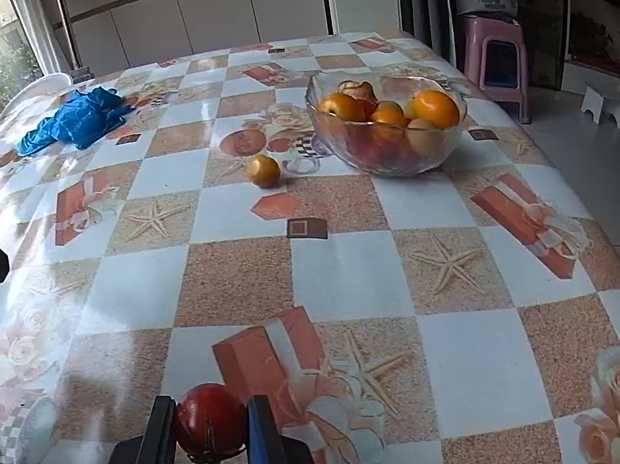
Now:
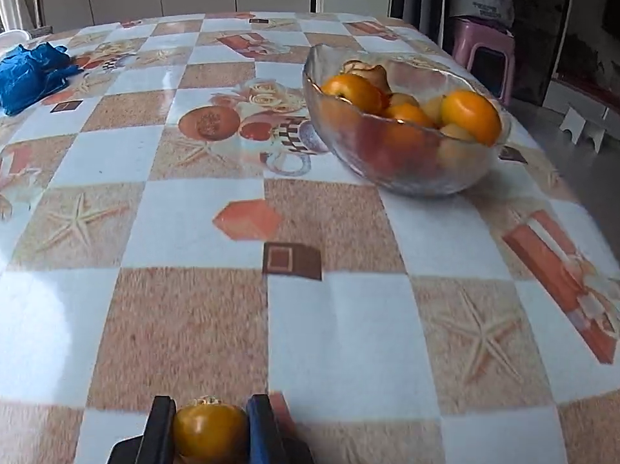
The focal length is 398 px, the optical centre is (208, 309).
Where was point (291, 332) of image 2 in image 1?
[307, 271]
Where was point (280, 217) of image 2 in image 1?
[298, 202]
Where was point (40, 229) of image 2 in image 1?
[126, 227]
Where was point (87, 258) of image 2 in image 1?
[165, 240]
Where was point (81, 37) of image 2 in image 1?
[126, 79]
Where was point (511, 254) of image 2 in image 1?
[477, 209]
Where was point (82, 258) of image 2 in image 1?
[161, 241]
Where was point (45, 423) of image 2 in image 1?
[145, 340]
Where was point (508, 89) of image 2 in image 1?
[524, 78]
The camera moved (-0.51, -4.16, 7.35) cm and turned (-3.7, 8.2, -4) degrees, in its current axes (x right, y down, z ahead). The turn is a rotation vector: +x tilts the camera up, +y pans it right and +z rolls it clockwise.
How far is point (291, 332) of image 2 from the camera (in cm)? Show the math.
Match in image 1: (307, 271)
Lens distortion: small
With the camera's turn undone = (307, 271) rotated by (3.7, -8.2, 4) degrees = (252, 251)
Shift in y = 251 - 332 = -81 px
Pixels from centre = 251 - 309 = -58 px
Depth = (focal length · move down - pixels from centre · move ahead) / shift = (398 · (-4.16) - (-58) · 7.35) / (-81) = (-1655.68 - (-426.3)) / (-81) = -1229.38 / (-81) = 15.2 cm
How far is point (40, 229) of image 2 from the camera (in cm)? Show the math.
Match in image 1: (126, 227)
Lens distortion: too large to triangulate
Depth ≈ 19.6 cm
